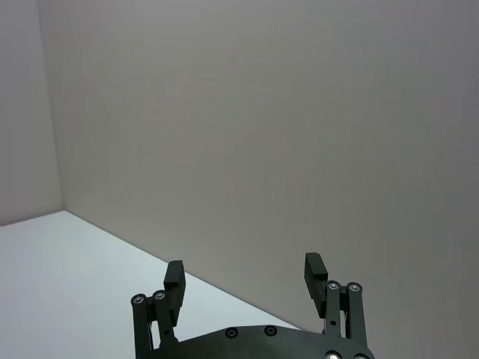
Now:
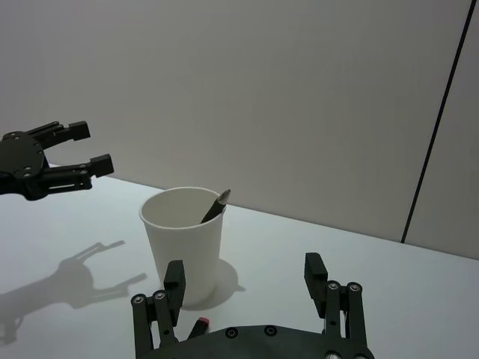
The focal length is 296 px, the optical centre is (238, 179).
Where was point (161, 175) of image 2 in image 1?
[215, 270]
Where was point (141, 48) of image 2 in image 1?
[211, 135]
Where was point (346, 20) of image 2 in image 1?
out of view
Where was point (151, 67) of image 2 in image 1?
[220, 156]
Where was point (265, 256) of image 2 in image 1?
out of view
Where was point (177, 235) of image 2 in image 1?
out of view
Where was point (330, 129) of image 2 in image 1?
[448, 271]
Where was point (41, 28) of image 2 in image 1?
[119, 105]
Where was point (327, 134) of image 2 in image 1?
[443, 277]
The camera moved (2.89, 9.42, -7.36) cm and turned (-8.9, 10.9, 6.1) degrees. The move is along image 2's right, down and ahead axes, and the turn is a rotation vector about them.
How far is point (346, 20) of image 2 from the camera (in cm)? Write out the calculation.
Match in image 1: out of view, so can't triangulate
Estimated depth: about 35.2 cm
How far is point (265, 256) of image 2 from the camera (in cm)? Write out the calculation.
Match in image 1: out of view, so can't triangulate
Estimated depth: about 41.1 cm
